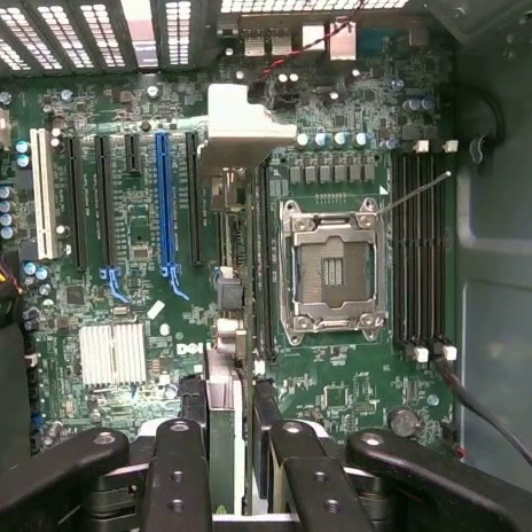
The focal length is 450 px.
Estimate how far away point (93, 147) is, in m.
0.306
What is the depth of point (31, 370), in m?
0.314
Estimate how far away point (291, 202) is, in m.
0.313
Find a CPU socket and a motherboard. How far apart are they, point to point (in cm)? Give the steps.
CPU socket: at (333, 251), depth: about 31.4 cm
Motherboard: at (279, 265), depth: about 31.5 cm
Offset across the image: about 3.9 cm
Depth offset = 31.5 - 31.4 = 0.1 cm
Distance = sqrt(offset across the image^2 + depth offset^2) = sqrt(3.9^2 + 0.1^2) = 3.9 cm
